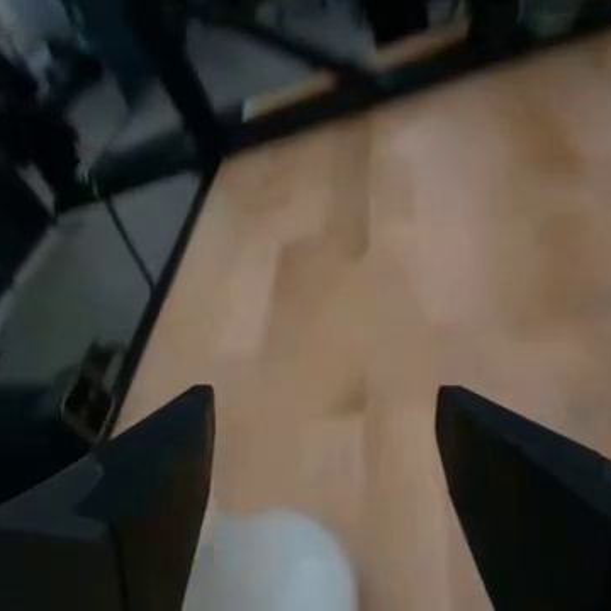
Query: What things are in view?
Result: A wooden surface, two dark gripper fingers, a pale rounded shape, dark bars and a thin cable are in view.
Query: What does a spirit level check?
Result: It checks whether a surface is level or plumb.
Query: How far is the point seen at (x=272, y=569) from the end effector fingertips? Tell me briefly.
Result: Approximately 220 mm.
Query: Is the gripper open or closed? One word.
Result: Open
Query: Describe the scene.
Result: A blurry view looks down at a light wooden surface, with two dark gripper fingers reaching in from the bottom corners. A pale, rounded shape sits at the bottom edge between them. Beyond the surface are dark bars, a thin cable and a dim, cluttered background.
